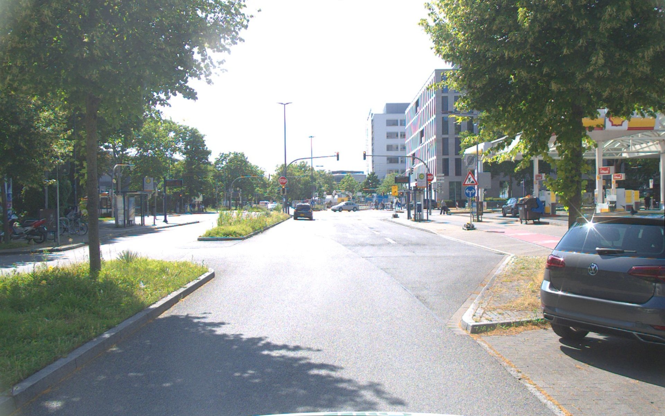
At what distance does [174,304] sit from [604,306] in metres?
5.73

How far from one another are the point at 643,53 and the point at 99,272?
27.5 feet

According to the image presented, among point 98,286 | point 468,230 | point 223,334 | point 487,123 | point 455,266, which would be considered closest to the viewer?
point 223,334

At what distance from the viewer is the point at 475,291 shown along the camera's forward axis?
9.79 m

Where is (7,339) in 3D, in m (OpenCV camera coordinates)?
(-3.11, 1.21, 5.27)

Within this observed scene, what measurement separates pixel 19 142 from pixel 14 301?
14.5m

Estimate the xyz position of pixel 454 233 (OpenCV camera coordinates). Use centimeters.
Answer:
(583, 137, 2801)

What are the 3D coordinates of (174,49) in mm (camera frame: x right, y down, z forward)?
(-2416, -2185, 8250)

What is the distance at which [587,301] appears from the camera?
5.60 metres

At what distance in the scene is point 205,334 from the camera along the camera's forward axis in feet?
21.3

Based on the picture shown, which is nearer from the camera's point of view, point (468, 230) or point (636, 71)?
point (636, 71)

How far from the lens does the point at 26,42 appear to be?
7.13m

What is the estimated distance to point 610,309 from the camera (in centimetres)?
538

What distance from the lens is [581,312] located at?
5.67 metres

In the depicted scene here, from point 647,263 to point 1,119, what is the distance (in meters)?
21.1

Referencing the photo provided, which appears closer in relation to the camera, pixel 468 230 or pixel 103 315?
pixel 103 315

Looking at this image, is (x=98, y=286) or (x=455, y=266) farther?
(x=455, y=266)

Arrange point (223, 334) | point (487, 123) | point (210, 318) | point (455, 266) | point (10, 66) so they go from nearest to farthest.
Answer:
point (223, 334)
point (210, 318)
point (10, 66)
point (487, 123)
point (455, 266)

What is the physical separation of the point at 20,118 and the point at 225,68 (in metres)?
14.1

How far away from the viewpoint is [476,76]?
9417mm

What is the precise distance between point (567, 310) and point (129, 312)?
5053 mm

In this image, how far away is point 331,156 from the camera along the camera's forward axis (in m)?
59.7

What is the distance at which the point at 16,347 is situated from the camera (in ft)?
16.7
